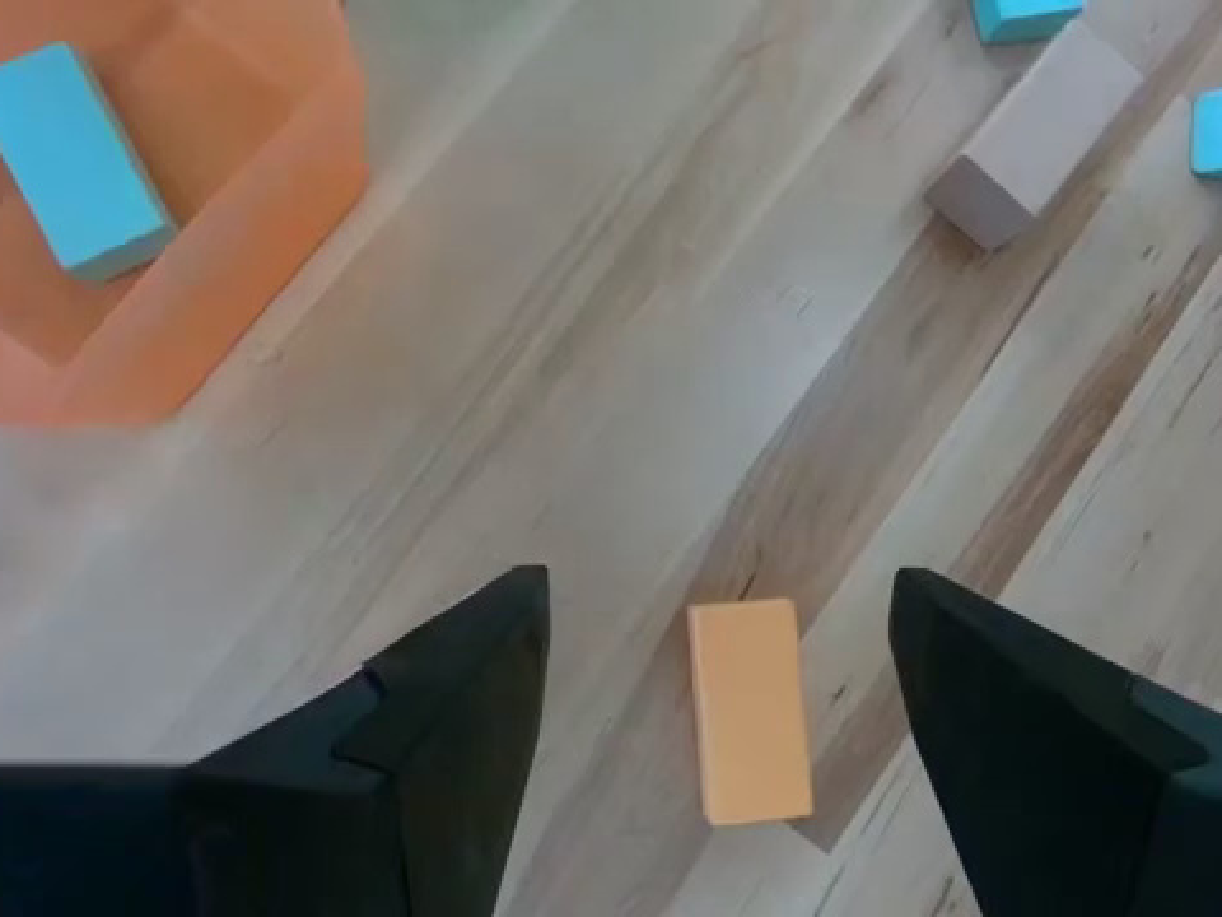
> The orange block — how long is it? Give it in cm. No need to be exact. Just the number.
6
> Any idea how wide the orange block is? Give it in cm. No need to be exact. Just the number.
3
